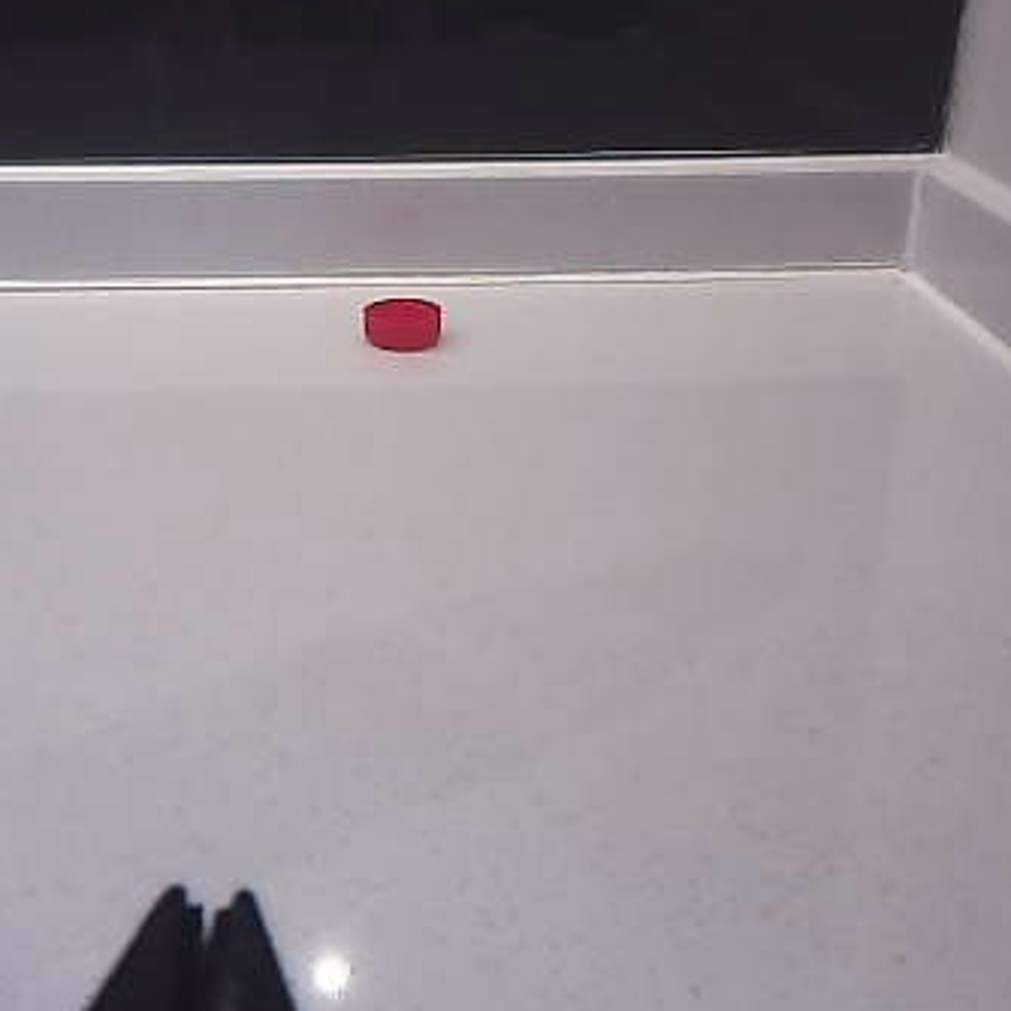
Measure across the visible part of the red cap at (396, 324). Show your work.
Real size ≈ 3.3 cm
Edge pixels: (363, 324), (442, 324)
Apparent size = 442 - 363 = 79 px
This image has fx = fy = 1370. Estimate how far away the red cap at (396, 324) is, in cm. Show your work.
Depth = focal length · real size / apparent size = 1370 · 3.3 / 79 = 57.2 cm
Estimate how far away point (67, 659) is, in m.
0.360
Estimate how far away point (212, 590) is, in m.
0.390
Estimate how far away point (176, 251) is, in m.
0.645
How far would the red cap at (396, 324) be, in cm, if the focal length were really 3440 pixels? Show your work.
Depth = focal length · real size / apparent size = 3440 · 3.3 / 79 = 143.7 cm
